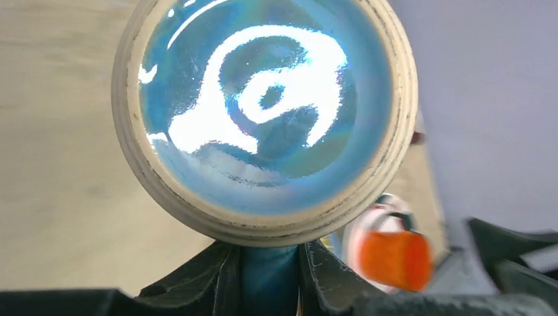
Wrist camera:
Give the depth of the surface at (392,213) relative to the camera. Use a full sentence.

The distance between the lens and the surface at (392,213) is 58.9 centimetres.

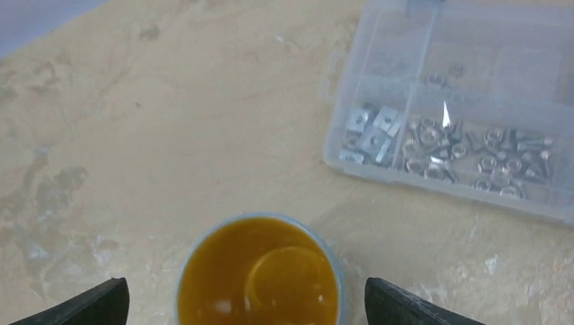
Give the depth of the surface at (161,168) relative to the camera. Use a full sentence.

The distance between the lens and the surface at (161,168) is 35.2 centimetres.

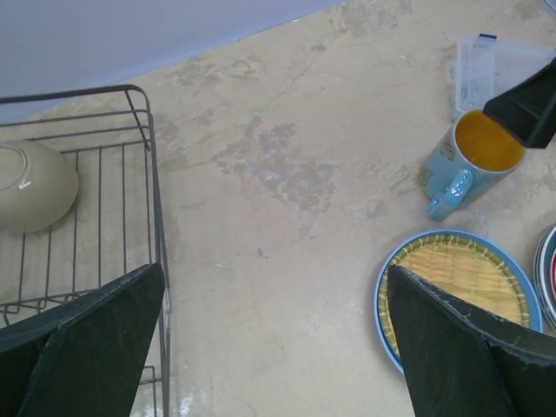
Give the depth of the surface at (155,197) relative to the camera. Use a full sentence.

The distance between the lens and the surface at (155,197) is 45.9 centimetres.

